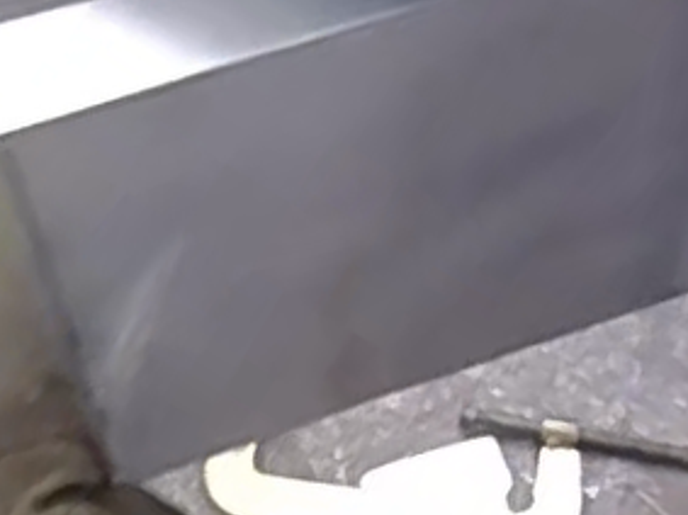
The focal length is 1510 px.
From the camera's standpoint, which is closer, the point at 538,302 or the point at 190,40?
the point at 190,40

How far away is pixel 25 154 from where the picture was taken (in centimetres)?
31.0

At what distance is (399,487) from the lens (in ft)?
3.168

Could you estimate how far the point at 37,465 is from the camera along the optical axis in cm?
35.4

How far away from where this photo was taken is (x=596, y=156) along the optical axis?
386mm

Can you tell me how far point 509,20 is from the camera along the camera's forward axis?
333 mm

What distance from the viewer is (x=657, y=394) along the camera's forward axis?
1.006 m

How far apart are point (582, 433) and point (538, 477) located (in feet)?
0.135

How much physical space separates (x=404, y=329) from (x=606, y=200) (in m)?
0.065

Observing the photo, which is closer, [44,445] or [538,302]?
[44,445]

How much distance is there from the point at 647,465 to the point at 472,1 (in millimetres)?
694

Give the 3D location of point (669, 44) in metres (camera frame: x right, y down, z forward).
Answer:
(0.077, -0.050, 0.358)

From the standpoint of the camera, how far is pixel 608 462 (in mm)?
973

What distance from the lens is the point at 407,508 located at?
961 millimetres

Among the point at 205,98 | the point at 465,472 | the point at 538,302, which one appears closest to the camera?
the point at 205,98

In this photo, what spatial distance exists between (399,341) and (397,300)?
0.68 inches

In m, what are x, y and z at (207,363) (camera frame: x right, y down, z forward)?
(-0.035, 0.028, 0.391)

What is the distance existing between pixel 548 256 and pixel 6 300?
0.518 ft

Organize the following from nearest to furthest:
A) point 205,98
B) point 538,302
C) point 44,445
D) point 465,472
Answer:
point 205,98 < point 44,445 < point 538,302 < point 465,472

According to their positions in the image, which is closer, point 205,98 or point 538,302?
point 205,98

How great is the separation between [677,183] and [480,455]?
0.585 metres

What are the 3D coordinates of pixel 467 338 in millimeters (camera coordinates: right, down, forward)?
(35, 23, 426)

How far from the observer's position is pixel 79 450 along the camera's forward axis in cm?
35.6
